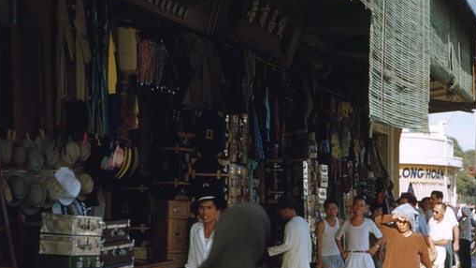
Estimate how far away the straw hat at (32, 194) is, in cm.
702.3
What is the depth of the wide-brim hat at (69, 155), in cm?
747.7
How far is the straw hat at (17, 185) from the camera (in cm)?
688.7
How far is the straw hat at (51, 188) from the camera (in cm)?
713.3
